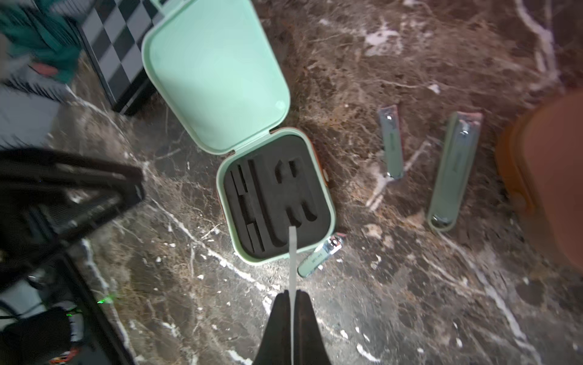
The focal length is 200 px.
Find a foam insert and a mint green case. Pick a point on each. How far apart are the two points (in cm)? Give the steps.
Foam insert: pixel (271, 202), depth ≈ 20.7 cm
Mint green case: pixel (214, 78), depth ≈ 18.5 cm
Gap in the image plane ≈ 11.7 cm
Depth gap = 20.7 - 18.5 = 2.2 cm
Straight-line distance = √(gap in the image plane² + depth gap²) = √(11.7² + 2.2²) = 11.9 cm
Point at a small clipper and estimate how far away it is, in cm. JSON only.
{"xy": [391, 141], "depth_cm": 17.3}
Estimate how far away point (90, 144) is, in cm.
31.9
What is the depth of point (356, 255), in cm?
18.8
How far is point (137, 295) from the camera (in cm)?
27.9
